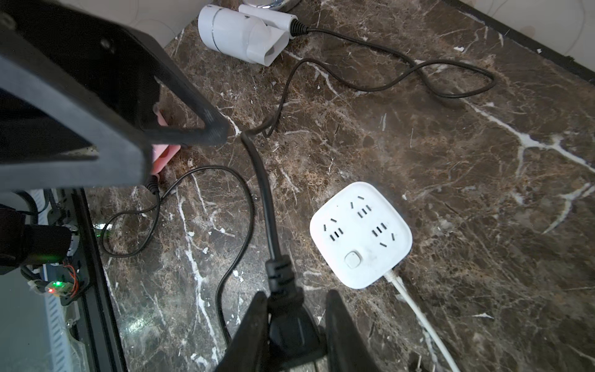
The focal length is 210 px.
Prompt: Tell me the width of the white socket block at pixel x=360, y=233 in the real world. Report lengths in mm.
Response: 97 mm

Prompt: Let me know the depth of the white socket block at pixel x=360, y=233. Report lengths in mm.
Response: 243 mm

